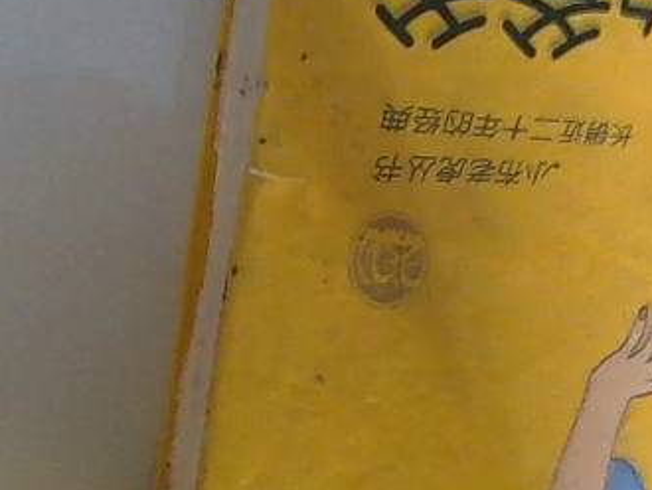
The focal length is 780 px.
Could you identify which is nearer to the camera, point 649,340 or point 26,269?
point 26,269

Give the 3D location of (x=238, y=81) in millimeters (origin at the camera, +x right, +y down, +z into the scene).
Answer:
(-9, -17, 81)

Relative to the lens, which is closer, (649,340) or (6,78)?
(6,78)

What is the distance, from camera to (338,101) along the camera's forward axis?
81mm

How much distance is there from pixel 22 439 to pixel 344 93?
0.167 ft

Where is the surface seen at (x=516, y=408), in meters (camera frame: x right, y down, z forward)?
(0.024, 0.020, 0.097)

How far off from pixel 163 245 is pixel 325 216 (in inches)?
0.77

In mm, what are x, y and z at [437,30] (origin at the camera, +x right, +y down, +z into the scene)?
(12, -23, 84)

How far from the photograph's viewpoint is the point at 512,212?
92 millimetres

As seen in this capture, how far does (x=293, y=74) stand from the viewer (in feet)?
0.26

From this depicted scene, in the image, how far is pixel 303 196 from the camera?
82mm

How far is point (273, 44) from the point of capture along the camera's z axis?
3.12 inches

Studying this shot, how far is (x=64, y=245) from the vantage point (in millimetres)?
86

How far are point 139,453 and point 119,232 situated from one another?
2.6 cm

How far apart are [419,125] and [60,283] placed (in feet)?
0.14

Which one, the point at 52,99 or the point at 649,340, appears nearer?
the point at 52,99

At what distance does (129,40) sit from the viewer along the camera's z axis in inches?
3.39

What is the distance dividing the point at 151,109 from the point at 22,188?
0.053 feet

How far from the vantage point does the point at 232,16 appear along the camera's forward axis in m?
0.09

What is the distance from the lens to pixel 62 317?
0.09 metres
